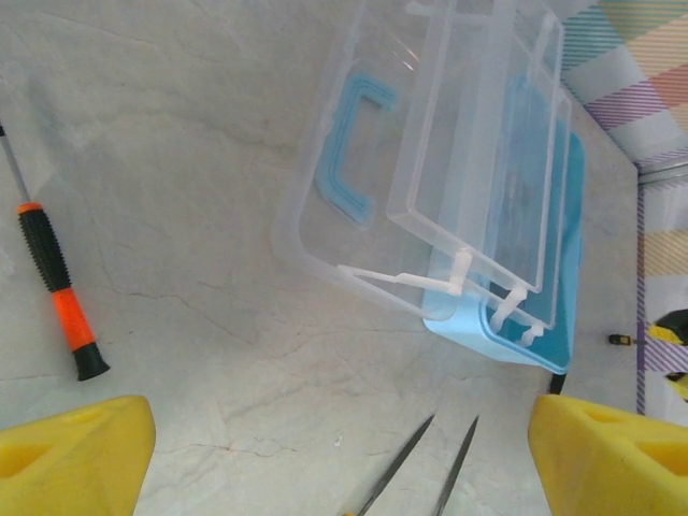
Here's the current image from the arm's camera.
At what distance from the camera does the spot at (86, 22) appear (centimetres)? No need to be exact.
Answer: Around 25 centimetres.
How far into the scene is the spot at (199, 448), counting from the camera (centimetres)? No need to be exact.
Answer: Around 26 centimetres.
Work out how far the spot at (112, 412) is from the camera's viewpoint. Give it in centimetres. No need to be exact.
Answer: Somewhere near 8 centimetres.
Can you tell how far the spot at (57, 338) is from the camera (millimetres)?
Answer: Close to 220 millimetres.
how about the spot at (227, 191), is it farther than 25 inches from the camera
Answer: no
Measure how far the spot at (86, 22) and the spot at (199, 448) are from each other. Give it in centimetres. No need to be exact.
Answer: 26 centimetres
